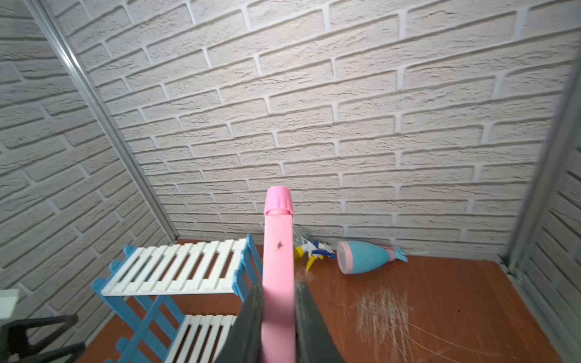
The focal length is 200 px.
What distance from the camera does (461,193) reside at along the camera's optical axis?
53.1 cm

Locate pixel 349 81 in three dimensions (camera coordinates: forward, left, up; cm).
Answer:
(47.2, -16.2, 20.9)

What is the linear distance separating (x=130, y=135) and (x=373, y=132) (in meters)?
0.815

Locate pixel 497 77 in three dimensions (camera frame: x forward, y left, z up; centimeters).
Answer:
(41.2, -44.2, 19.1)

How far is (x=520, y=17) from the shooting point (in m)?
0.363

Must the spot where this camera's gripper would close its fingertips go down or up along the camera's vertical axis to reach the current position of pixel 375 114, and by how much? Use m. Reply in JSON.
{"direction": "up", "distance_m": 0.194}

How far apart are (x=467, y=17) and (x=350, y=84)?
8.70 inches

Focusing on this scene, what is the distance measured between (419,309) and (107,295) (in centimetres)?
67.4

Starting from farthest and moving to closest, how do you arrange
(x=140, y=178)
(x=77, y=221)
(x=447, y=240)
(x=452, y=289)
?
(x=140, y=178) → (x=77, y=221) → (x=447, y=240) → (x=452, y=289)

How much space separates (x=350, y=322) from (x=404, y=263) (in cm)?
24.0

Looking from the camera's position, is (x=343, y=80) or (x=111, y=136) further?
(x=111, y=136)

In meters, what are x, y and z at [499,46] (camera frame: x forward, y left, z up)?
(0.388, -0.419, 0.235)

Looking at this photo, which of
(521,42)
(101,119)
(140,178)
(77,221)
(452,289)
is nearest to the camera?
(521,42)

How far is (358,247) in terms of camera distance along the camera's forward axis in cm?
58.3

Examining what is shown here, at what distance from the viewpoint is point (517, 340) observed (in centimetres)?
41.3

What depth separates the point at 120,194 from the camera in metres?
0.788

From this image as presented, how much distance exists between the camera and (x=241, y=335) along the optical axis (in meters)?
0.064

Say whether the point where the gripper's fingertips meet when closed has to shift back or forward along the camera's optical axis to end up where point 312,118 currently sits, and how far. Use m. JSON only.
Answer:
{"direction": "forward", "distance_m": 0.441}

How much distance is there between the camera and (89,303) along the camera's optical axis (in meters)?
0.673

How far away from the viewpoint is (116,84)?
25.68 inches

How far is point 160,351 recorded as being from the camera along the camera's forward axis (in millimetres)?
503

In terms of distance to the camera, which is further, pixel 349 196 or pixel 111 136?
pixel 111 136

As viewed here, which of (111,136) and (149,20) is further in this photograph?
(111,136)

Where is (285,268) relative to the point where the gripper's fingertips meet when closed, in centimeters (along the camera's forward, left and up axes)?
(0.0, -0.2, 1.1)

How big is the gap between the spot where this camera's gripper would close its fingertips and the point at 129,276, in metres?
0.440

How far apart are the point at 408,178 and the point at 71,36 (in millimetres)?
1058

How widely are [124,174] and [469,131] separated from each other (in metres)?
1.107
